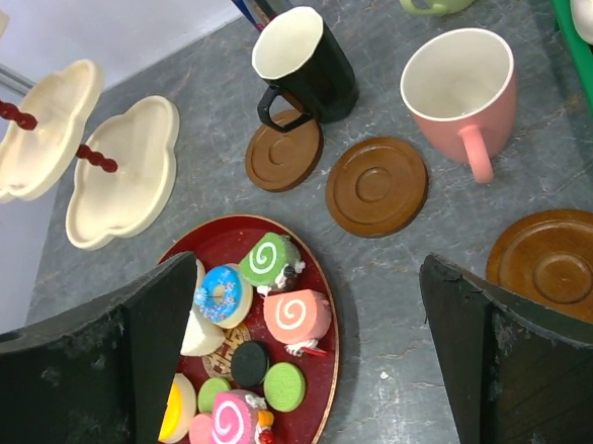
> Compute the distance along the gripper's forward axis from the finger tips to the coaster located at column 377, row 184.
20.3 cm
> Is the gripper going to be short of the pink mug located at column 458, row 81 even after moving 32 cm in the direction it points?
no
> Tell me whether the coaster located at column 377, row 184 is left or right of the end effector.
right
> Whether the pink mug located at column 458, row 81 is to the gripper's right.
yes
